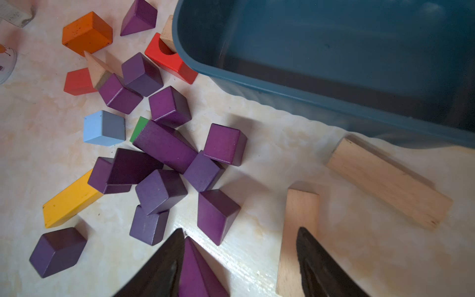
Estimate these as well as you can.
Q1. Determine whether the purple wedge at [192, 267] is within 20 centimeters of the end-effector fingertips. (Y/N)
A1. Y

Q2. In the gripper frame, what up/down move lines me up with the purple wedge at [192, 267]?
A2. down 7.4 centimeters

